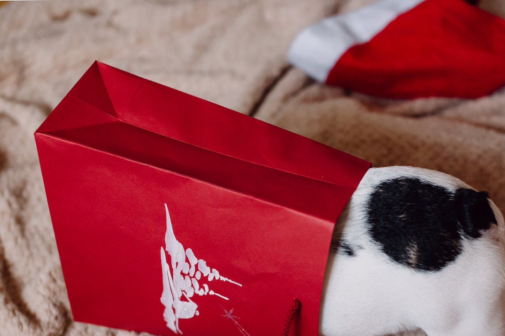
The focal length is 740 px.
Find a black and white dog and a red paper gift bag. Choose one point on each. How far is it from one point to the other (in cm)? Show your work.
Black and white dog: pixel (424, 275), depth: about 58.9 cm
Red paper gift bag: pixel (188, 215), depth: about 60.3 cm
Difference in the image plane: about 19.7 cm
Depth difference = 60.3 - 58.9 = 1.4 cm
Distance = sqrt(difference in the image plane^2 + depth difference^2) = sqrt(19.7^2 + 1.4^2) = 19.7 cm
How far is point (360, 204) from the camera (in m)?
0.60
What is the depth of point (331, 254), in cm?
60.4
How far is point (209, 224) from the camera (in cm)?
60.2
